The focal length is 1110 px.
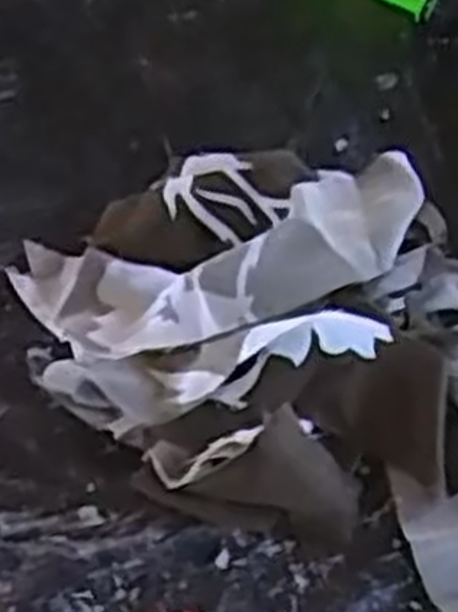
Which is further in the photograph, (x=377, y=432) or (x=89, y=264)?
(x=89, y=264)

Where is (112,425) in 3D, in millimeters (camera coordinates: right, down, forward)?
(-59, 61, 572)

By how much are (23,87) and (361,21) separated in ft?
0.672

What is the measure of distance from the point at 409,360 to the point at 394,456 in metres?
0.048

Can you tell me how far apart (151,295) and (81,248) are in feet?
0.177

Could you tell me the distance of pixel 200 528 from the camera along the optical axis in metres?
0.549

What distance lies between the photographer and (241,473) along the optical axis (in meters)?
0.539

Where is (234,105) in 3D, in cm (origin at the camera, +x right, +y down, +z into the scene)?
(0.4, -11.6, 67.9)

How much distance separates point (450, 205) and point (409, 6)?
14.4 centimetres

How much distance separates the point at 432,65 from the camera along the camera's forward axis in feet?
2.210

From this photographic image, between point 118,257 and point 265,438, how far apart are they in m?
0.144

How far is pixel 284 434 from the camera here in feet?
1.740

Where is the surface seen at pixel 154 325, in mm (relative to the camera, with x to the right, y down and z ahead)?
(-38, 11, 585)

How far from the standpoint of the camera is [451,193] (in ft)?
2.063

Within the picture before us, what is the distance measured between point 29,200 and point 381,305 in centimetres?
21.7

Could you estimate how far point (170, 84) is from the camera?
689 mm

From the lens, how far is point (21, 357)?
0.601 meters

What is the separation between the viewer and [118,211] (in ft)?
2.059

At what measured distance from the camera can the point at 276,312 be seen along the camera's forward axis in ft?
1.855
